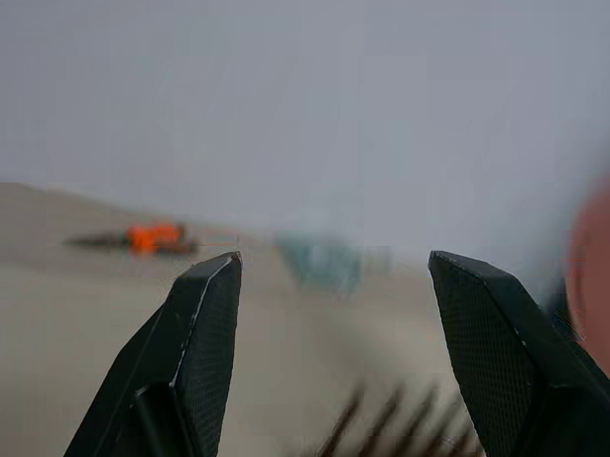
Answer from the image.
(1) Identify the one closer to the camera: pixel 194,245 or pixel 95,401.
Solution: Pixel 95,401.
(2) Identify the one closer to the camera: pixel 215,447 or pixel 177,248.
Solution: Pixel 215,447.
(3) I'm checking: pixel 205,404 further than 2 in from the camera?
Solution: Yes.
